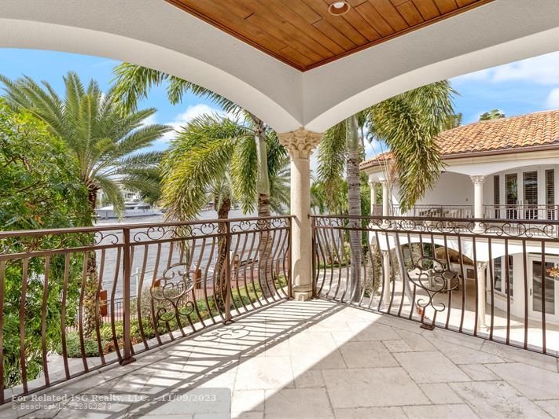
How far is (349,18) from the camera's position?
267cm

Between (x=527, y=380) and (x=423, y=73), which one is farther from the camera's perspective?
(x=423, y=73)

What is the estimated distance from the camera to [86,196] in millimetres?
4444

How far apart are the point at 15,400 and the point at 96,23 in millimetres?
2508

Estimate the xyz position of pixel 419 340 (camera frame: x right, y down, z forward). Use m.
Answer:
(1.21, 1.13, 2.66)

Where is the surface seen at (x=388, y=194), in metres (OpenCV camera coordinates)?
(3.82, -0.52, 10.78)

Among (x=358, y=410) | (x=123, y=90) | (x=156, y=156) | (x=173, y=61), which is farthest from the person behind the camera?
(x=156, y=156)

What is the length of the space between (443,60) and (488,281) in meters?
11.6

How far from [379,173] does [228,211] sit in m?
5.96

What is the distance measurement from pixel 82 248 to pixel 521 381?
304cm

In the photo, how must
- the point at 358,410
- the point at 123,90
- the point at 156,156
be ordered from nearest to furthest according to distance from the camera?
the point at 358,410, the point at 123,90, the point at 156,156

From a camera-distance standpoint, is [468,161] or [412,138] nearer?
[412,138]

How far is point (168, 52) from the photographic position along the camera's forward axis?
8.57 feet

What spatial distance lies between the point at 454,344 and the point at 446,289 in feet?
1.55

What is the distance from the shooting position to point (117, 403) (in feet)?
6.16

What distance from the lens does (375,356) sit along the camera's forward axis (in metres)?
2.41

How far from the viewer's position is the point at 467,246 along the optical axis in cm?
969

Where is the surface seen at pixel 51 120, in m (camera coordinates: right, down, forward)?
(-5.11, -1.99, 7.01)

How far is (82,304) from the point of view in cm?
225

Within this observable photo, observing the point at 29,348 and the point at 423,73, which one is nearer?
the point at 423,73

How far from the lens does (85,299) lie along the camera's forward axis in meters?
7.12

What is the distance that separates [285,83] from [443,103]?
4.09 m

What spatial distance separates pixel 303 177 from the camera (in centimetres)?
395
